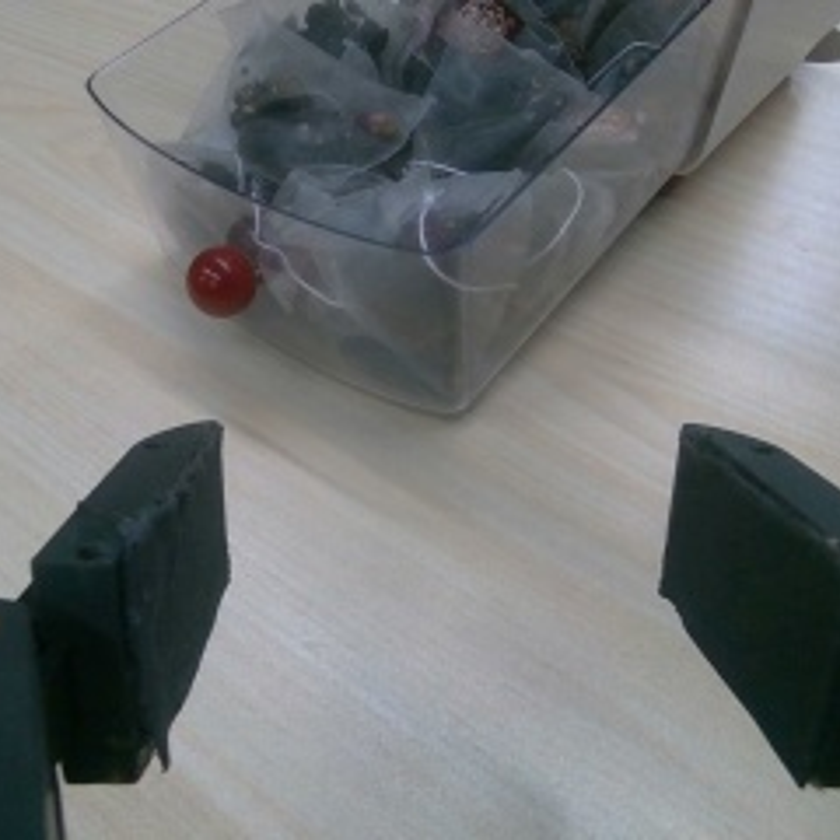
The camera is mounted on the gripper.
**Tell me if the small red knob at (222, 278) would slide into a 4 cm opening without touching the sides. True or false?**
true

